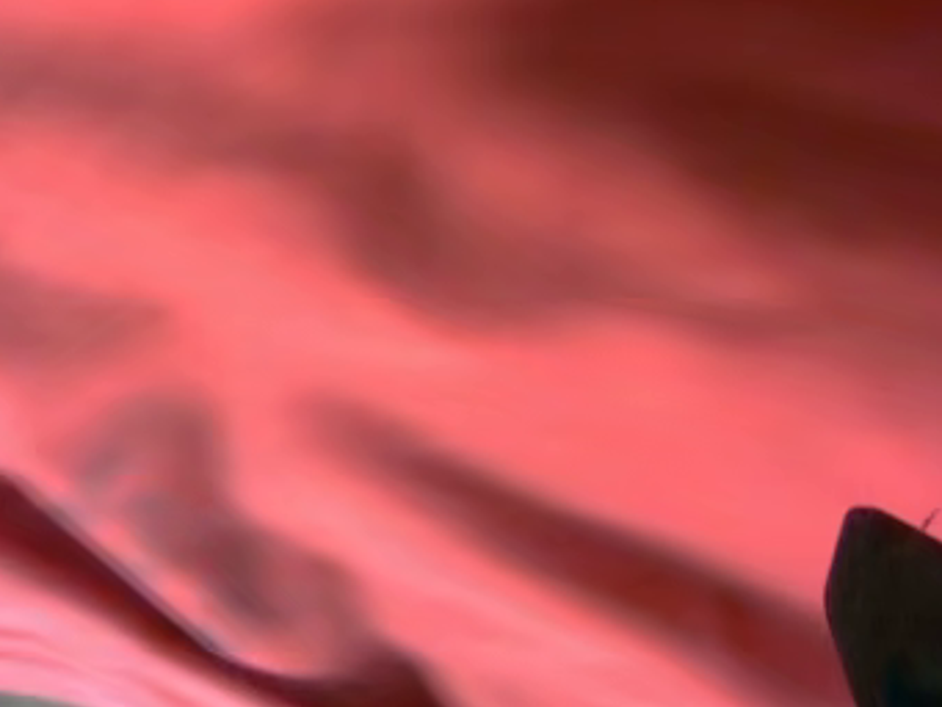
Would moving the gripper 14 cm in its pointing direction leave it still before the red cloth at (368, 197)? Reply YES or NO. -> NO
